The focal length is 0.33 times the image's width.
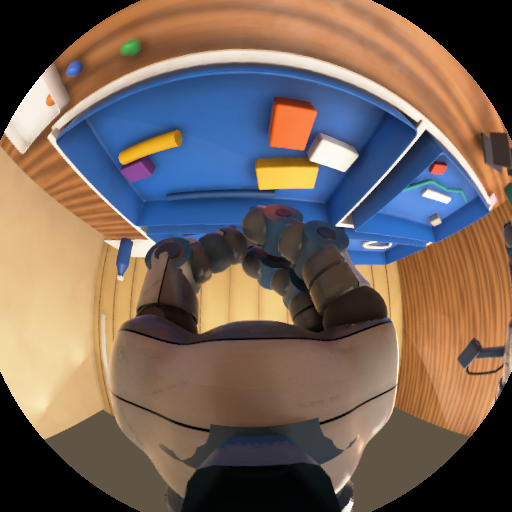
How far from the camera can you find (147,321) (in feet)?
0.13

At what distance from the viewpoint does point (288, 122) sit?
0.489ft

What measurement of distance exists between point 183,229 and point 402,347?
206.5 centimetres

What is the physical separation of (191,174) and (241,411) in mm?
331

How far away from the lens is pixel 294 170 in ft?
0.77

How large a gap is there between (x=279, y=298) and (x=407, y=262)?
1.36 metres

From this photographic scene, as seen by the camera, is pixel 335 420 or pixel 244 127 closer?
pixel 335 420

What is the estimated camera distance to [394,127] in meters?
0.12

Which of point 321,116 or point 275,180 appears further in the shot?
point 275,180

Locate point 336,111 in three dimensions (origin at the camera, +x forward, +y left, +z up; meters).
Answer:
(0.147, -0.106, 0.190)

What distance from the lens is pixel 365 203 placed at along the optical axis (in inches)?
11.47

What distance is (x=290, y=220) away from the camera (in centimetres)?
7.9

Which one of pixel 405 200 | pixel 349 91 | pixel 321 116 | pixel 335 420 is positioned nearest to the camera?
pixel 335 420

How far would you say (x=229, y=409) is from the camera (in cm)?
2.1

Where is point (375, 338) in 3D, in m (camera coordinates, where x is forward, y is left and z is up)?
(0.034, -0.032, -0.022)

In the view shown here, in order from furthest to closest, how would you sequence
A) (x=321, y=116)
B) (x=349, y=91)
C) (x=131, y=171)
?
(x=131, y=171)
(x=321, y=116)
(x=349, y=91)

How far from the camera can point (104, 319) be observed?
3.308ft

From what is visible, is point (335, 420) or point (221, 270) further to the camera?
point (221, 270)

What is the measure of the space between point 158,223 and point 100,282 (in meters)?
1.53

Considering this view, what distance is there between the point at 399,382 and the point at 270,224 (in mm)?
2174

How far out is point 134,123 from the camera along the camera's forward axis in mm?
145

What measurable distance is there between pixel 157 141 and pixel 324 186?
30.8 centimetres

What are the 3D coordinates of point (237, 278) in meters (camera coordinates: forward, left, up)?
(1.228, 0.136, -0.165)
